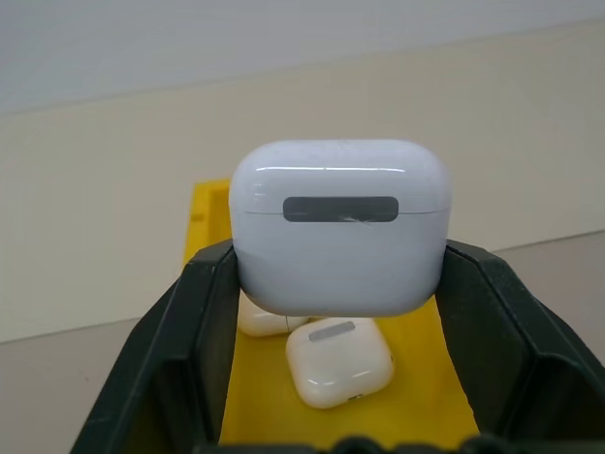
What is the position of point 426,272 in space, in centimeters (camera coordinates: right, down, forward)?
(2.8, 1.0, 8.5)

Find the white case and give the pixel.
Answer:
(338,228)

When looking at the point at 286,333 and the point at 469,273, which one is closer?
the point at 469,273

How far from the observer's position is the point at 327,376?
0.178m

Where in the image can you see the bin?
(416, 385)

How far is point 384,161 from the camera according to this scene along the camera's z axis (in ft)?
0.263

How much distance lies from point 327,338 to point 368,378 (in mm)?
27

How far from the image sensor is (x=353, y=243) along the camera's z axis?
8.3 centimetres

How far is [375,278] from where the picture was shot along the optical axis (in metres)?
0.086

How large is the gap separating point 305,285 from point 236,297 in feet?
0.059

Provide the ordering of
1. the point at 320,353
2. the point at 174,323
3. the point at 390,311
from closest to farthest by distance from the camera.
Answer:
1. the point at 174,323
2. the point at 390,311
3. the point at 320,353

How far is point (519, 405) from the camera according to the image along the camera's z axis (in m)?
0.064

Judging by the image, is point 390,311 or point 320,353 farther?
point 320,353

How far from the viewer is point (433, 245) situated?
0.083 metres

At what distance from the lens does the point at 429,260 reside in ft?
0.277

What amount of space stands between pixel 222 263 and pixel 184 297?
0.049 feet

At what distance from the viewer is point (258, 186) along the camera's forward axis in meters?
0.081

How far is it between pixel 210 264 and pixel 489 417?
62mm

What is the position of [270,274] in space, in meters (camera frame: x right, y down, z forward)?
(-0.007, 0.011, 0.087)
